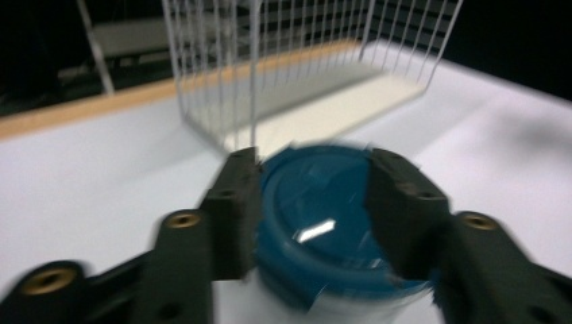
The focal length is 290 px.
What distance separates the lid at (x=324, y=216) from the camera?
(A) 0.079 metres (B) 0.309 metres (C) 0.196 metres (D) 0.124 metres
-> C
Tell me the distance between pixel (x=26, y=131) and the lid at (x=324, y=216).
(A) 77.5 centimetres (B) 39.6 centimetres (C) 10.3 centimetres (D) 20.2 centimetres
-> B
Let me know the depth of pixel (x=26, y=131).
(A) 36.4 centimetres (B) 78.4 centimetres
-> A
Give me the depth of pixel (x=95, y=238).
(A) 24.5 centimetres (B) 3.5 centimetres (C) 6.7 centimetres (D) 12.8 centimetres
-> A
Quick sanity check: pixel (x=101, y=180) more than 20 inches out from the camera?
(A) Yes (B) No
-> B
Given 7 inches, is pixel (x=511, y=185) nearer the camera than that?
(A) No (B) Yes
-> A
